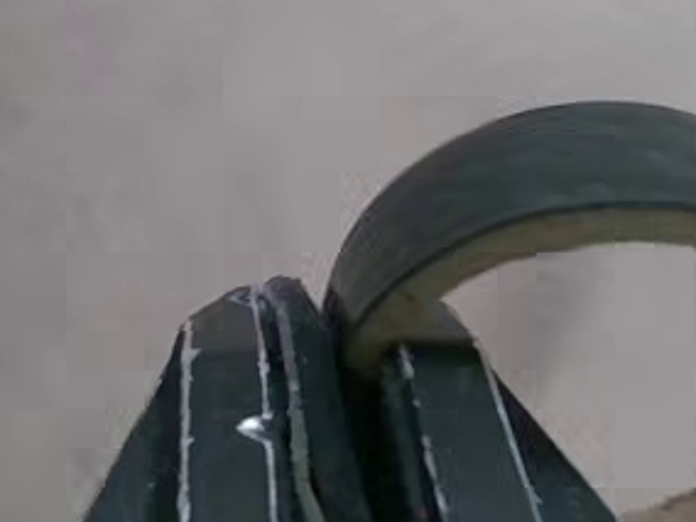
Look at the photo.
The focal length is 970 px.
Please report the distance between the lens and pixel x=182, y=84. 12.5 centimetres from the camera.
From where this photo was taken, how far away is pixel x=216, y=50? 12.6 centimetres from the camera.
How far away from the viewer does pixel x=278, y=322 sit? I'd say 7.9 centimetres.
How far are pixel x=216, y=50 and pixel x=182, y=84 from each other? Approximately 0.7 centimetres.
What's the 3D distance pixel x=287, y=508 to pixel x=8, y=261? I get 6.8 centimetres.
